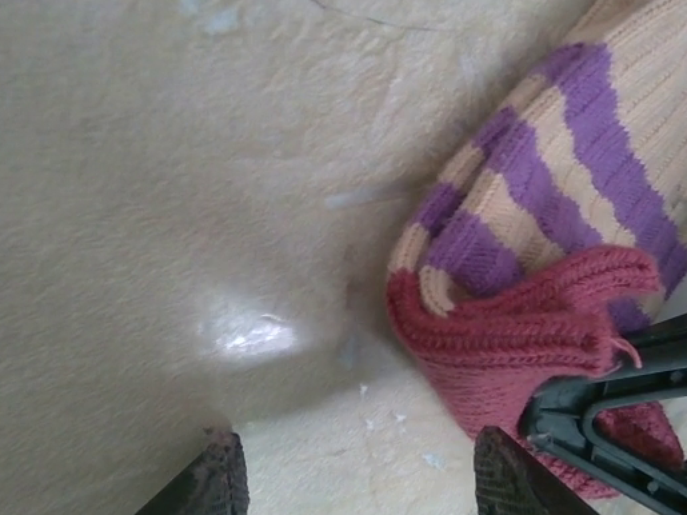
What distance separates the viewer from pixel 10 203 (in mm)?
68

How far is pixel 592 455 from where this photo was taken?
0.113 meters

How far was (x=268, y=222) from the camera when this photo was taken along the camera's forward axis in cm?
8.7

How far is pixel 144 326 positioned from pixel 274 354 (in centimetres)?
2.4

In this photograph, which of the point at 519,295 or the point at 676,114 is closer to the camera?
the point at 519,295

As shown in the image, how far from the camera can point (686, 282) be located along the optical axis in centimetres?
17.0

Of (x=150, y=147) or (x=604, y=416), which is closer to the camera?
(x=150, y=147)

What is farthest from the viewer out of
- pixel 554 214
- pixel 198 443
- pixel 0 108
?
pixel 554 214

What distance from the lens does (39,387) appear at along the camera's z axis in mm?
75

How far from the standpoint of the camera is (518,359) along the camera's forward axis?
9.1 cm

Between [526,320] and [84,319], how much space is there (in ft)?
0.239

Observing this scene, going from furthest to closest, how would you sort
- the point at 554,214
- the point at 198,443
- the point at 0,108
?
the point at 554,214
the point at 198,443
the point at 0,108

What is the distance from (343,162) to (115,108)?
3.7 cm

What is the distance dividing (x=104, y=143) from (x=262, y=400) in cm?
5.2

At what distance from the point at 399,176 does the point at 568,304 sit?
0.043 metres

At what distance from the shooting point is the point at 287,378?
97mm

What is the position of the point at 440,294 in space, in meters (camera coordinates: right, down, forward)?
(0.018, 0.007, 0.097)

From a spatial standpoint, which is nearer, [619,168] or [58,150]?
[58,150]

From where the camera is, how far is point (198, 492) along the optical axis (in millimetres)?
72

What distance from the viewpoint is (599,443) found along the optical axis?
4.40 inches

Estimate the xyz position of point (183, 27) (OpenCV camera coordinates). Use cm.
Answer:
(-2.2, -3.2, 7.3)

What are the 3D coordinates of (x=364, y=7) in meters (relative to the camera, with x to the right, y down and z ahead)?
(0.004, -0.041, 0.086)

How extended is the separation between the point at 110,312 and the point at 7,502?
0.033m
